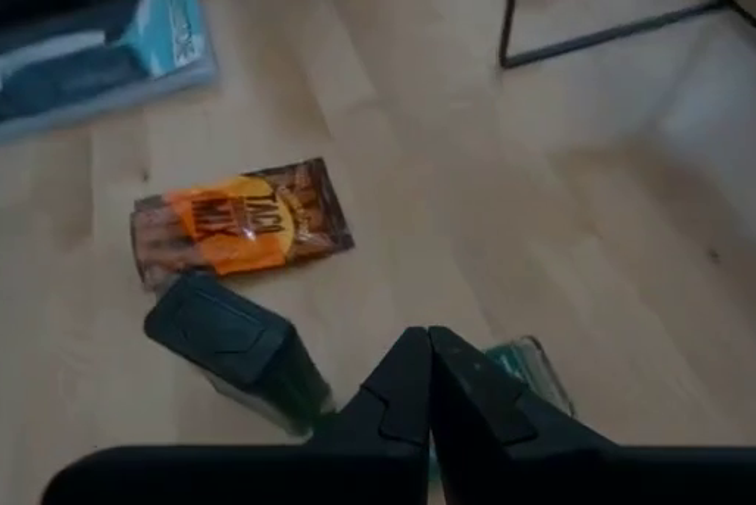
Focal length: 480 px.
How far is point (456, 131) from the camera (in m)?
0.34
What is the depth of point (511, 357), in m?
0.21
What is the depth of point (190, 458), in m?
0.04
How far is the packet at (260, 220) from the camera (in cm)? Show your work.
Actual size: about 12.3 cm
Edge pixels: (134, 247), (338, 204)
Apparent size = sqrt((338 - 134)^2 + (247 - 204)^2) = 208 px
Distance = focal length * actual size / apparent size = 480 * 12.3 / 208 = 28.4 cm
